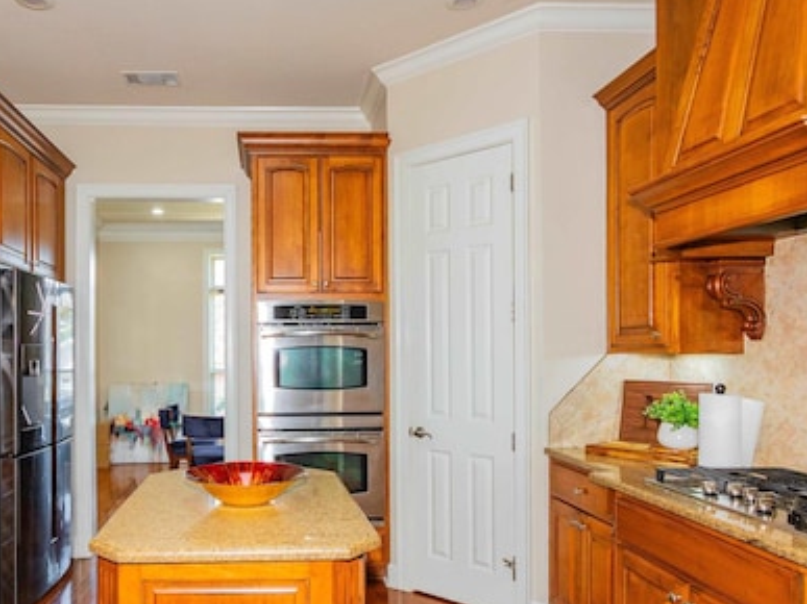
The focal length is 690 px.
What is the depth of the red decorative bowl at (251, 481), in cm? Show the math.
Edges: (187, 471), (302, 471)
True size ~ 35.7 cm
Size in pixels = 302 - 187 = 115 px
Distance = focal length * true size / size in pixels = 690 * 35.7 / 115 = 214.2 cm
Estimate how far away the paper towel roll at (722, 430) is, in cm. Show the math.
Edges: (719, 393), (719, 468)
True size ~ 27.0 cm
Size in pixels = 468 - 393 = 75 px
Distance = focal length * true size / size in pixels = 690 * 27.0 / 75 = 248.4 cm
